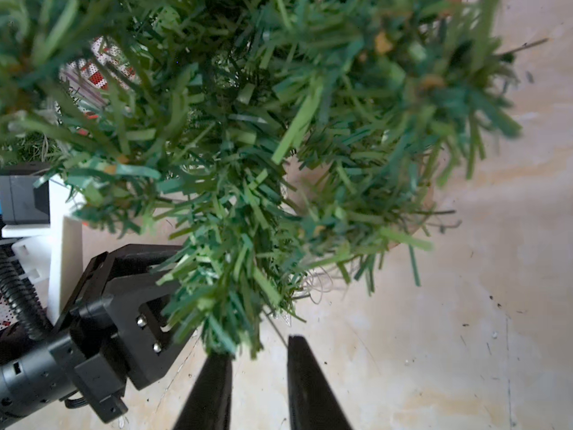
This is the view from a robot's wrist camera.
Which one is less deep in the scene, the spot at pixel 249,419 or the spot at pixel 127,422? Looks like the spot at pixel 249,419.
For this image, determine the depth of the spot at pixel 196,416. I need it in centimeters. Roughly 6.6 cm from the viewpoint.
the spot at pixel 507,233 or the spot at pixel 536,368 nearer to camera The spot at pixel 536,368 is closer to the camera.
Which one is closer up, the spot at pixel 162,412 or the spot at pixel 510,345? The spot at pixel 510,345 is the nearer one.
